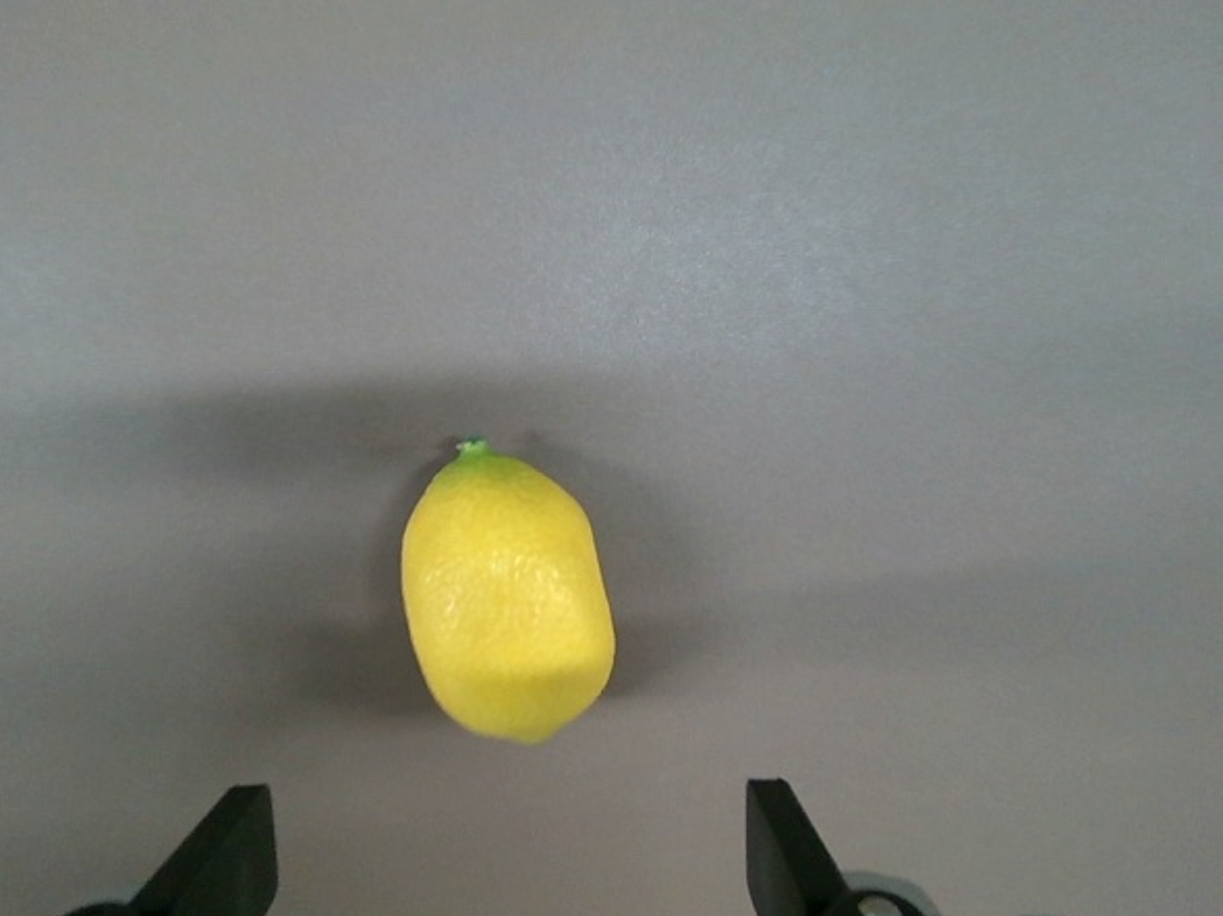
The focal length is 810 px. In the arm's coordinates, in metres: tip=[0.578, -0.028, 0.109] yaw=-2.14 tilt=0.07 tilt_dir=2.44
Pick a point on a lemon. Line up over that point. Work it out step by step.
Lemon: pixel (508, 597)
Where the gripper would land: (525, 676)
Gap right in the picture ≈ -0.004 m
Gap up in the picture ≈ 0.023 m
Picture right, in the arm's axes = (cos(yaw), sin(yaw)) = (cos(-2.14), sin(-2.14)) = (-0.539, -0.842)
Picture up, in the arm's axes = (-sin(yaw), cos(yaw)) = (0.842, -0.539)
Move = gap right × picture right + gap up × picture up = -0.004 × (-0.539, -0.842) + 0.023 × (0.842, -0.539) = (0.022, -0.009) m
Goal = tip + move = (0.578, -0.028) + (0.022, -0.009) = (0.600, -0.037) m
Distance to move = √(0.022² + (-0.009)²) = 0.024 m
Lined up already (within 0.02 m)? 0.024 ≥ 0.02, so no
